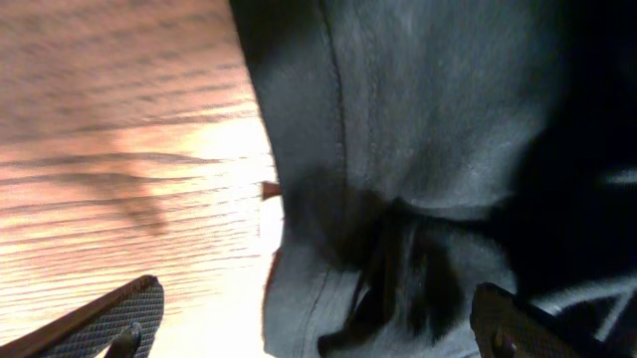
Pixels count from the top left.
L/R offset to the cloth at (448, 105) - 0.035 meters right.
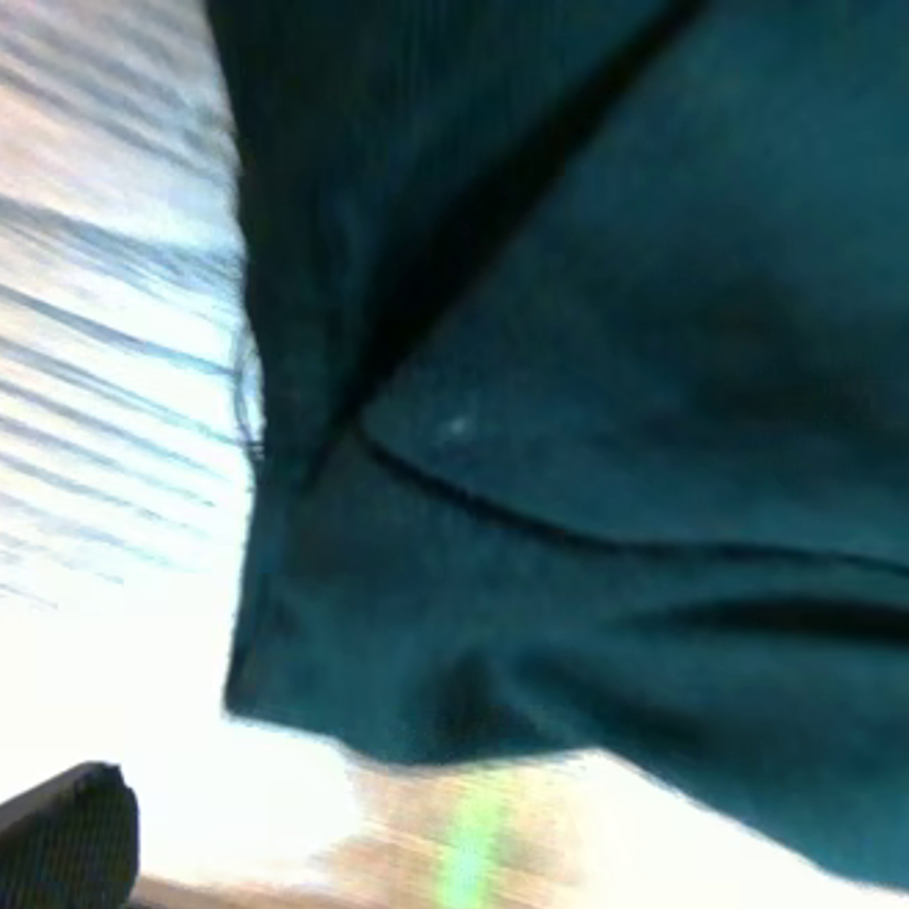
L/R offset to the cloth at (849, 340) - 0.030 meters right.
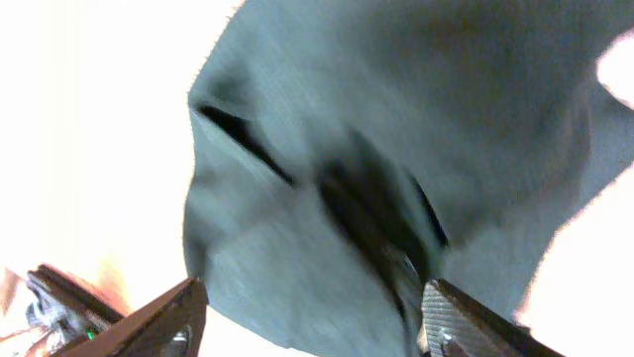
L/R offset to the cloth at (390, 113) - 0.040 meters right.
